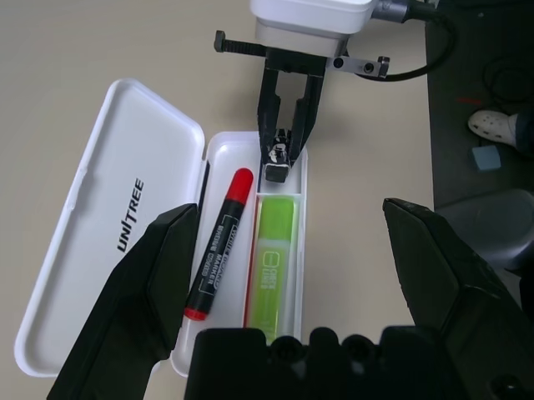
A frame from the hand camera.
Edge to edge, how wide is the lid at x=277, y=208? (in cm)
2.5 cm wide.
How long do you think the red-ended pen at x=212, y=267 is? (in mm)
It's about 125 mm long.
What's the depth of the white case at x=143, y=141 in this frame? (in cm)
Approximately 24.6 cm.
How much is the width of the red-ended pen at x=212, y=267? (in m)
About 0.017 m.
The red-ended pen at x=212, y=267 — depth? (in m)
0.240 m, roughly.
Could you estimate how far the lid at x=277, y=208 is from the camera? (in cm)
The lid at x=277, y=208 sits about 26.1 cm away.
